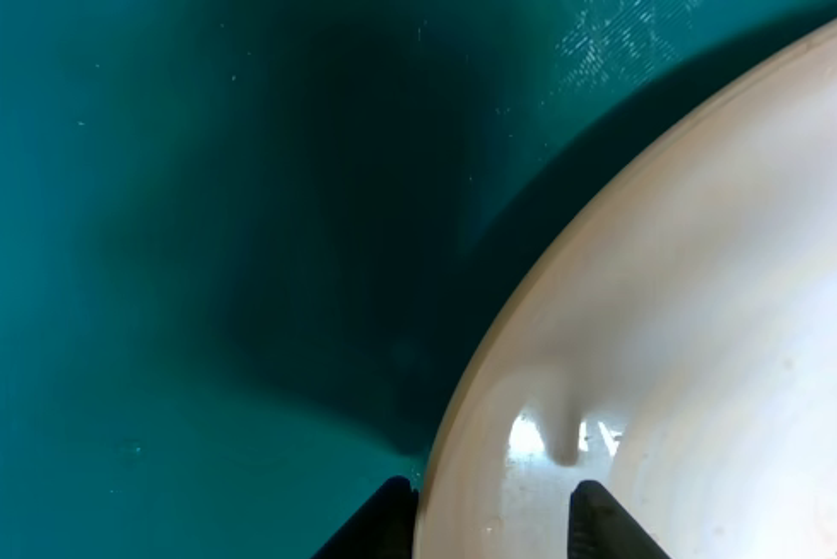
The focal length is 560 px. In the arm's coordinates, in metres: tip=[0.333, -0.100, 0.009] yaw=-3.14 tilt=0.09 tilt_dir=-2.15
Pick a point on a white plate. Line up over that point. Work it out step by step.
White plate: at (766, 342)
Where the gripper would land: (487, 486)
Gap right in the picture ≈ 0.050 m
Gap up in the picture ≈ 0.025 m
Picture right, in the arm's axes = (cos(yaw), sin(yaw)) = (cos(-3.14), sin(-3.14)) = (-1.000, -0.002)
Picture up, in the arm's axes = (-sin(yaw), cos(yaw)) = (0.002, -1.000)
Move = gap right × picture right + gap up × picture up = 0.050 × (-1.000, -0.002) + 0.025 × (0.002, -1.000) = (-0.050, -0.025) m
Target = tip + move = (0.333, -0.100) + (-0.050, -0.025) = (0.283, -0.125) m
Length of the move = √((-0.050)² + (-0.025)²) = 0.056 m
Lined up before moving (within 0.02 m)? 0.056 ≥ 0.02, so no
